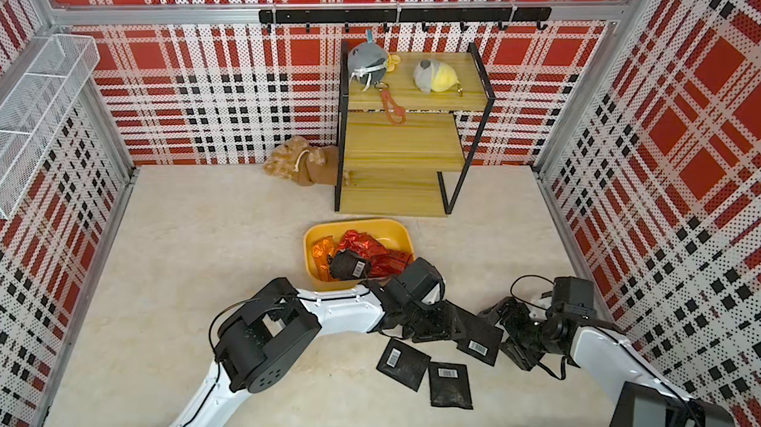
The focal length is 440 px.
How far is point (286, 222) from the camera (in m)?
1.126
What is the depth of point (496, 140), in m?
1.224
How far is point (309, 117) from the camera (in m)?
1.182
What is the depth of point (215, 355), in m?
0.585
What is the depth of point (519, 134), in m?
1.204
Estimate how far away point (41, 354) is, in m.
0.900
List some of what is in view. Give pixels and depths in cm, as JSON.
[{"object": "wooden shelf rack black frame", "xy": [407, 121], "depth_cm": 84.7}, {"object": "black hook rail", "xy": [269, 15], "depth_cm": 89.8}, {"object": "grey plush toy", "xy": [367, 62], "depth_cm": 86.7}, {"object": "brown plush toy", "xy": [308, 165], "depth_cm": 111.1}, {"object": "orange red strap", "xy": [397, 114], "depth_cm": 86.1}, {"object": "yellow white plush toy", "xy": [430, 75], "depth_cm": 86.6}]
